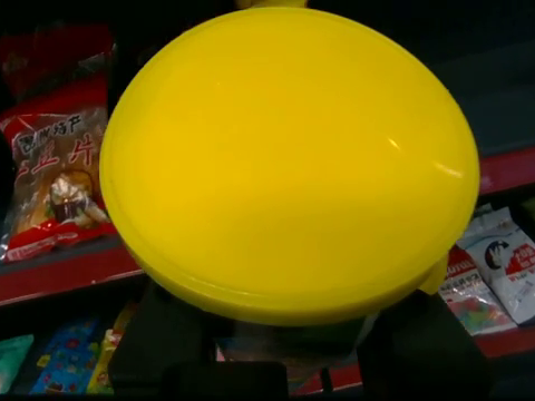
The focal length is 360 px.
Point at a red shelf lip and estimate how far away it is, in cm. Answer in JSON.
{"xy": [96, 267], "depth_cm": 46.8}
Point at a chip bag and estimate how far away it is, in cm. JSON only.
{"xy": [54, 126], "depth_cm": 54.0}
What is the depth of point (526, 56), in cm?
59.3
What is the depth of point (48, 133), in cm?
53.9
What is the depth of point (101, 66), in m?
0.591
